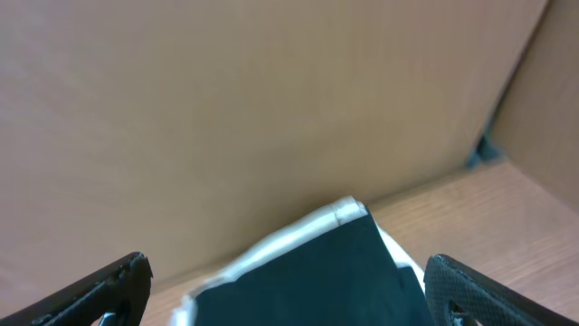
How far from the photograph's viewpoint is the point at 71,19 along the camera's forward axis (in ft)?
0.600

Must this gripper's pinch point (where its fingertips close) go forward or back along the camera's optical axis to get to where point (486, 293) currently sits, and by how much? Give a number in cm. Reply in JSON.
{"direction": "back", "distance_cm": 2.8}

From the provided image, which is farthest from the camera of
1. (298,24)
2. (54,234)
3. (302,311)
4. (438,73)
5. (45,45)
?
(438,73)

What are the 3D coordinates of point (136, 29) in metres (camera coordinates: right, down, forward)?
(-0.103, -0.091, 0.199)

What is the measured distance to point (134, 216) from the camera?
0.318 meters

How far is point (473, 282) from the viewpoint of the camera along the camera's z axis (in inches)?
2.83

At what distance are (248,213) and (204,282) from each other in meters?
0.130

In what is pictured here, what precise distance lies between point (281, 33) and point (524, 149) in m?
0.419

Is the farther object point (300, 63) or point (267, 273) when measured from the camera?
point (267, 273)

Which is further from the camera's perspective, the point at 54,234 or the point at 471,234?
the point at 471,234

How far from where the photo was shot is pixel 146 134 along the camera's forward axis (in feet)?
0.841

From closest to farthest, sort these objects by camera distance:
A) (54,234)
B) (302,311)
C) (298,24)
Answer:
(298,24)
(302,311)
(54,234)

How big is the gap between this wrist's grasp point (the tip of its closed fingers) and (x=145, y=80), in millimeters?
195

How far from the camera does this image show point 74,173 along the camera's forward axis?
0.257 metres

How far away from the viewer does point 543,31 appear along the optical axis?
1.144ft

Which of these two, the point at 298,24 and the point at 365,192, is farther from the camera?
the point at 365,192

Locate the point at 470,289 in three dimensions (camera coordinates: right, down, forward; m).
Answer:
(0.046, 0.032, 0.072)

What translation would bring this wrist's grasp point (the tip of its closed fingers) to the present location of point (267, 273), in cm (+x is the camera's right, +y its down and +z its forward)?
(-2.0, 7.7, 20.1)

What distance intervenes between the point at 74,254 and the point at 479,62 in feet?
1.711

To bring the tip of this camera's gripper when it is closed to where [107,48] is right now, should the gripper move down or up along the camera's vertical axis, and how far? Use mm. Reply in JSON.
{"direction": "up", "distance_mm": 113}

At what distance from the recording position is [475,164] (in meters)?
0.476

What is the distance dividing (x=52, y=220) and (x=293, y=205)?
27.1 centimetres

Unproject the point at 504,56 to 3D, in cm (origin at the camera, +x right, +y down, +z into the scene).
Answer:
(27.0, -13.1, 36.1)

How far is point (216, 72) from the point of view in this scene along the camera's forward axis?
0.794 ft

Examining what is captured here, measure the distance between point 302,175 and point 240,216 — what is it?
99 millimetres

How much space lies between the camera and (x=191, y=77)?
23.6cm

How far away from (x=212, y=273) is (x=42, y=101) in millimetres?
309
